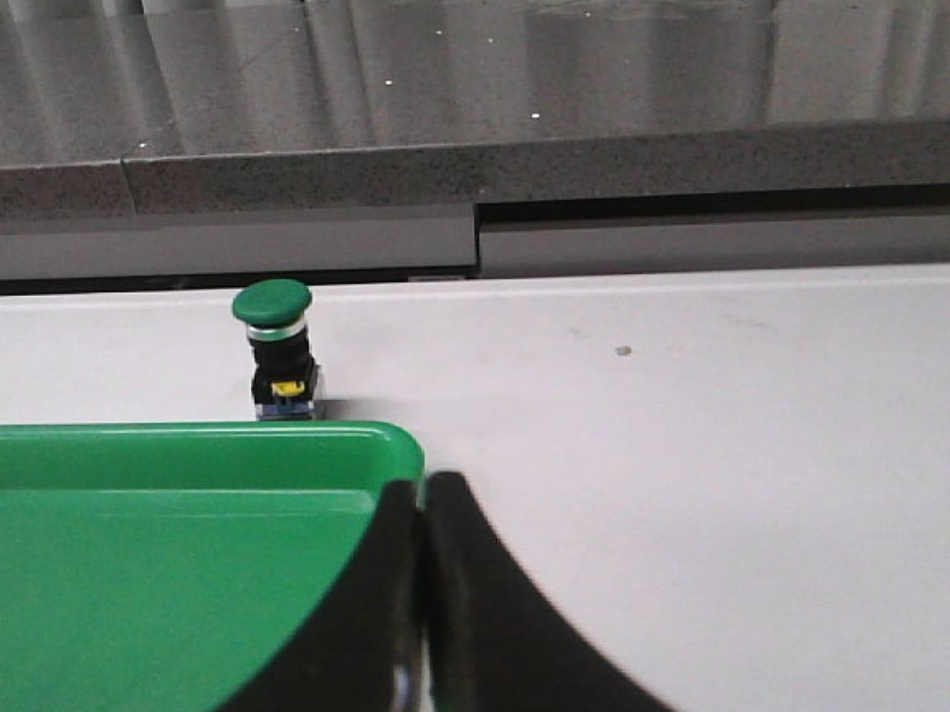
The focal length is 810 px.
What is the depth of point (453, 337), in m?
0.49
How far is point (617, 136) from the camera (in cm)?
49.0
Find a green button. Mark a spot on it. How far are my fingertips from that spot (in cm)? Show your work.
Where the fingertips would meet: pixel (436, 539), depth ≈ 11.7 cm
Green button: pixel (273, 303), depth ≈ 38.7 cm
Forward = object depth - fingertip depth = 38.7 - 11.7 = 27.0 cm
Right of the fingertips ≈ -7.1 cm
Down from the fingertips ≈ -3.8 cm
Straight-line distance = sqrt(forward^2 + right^2 + down^2) = sqrt(27.0^2 + (-7.1)^2 + (-3.8)^2) = 28.2 cm
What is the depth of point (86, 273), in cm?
58.6
